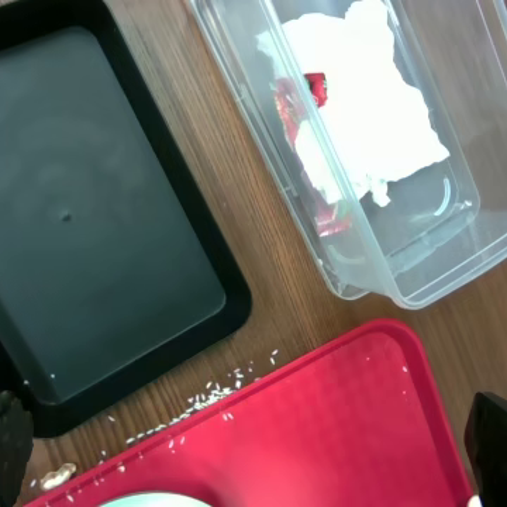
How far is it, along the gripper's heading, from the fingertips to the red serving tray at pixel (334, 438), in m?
The red serving tray is 0.230 metres ahead.
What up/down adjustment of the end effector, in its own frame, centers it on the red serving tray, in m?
Moving 0.263 metres down aligns it.
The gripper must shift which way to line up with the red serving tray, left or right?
Confirmed: right.
